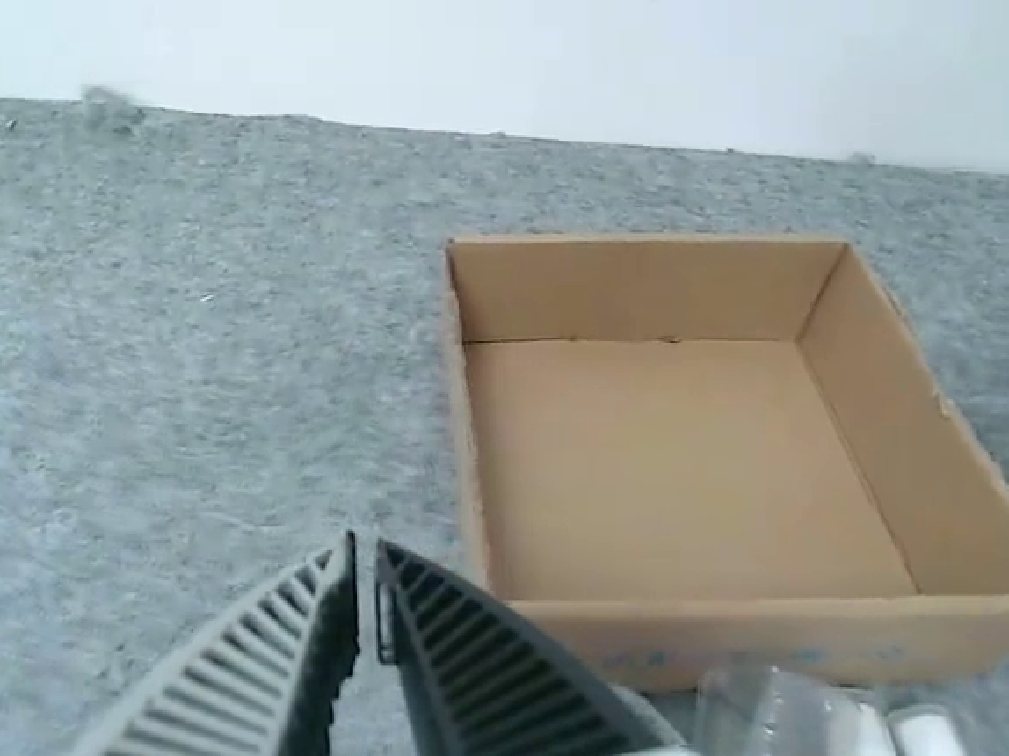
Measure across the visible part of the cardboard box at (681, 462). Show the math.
True size ≈ 16.1 cm
Edge pixels: (459, 462), (992, 462)
Size in pixels = 992 - 459 = 533 px
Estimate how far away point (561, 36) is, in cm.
40.2
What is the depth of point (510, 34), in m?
0.402
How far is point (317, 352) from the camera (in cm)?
33.3
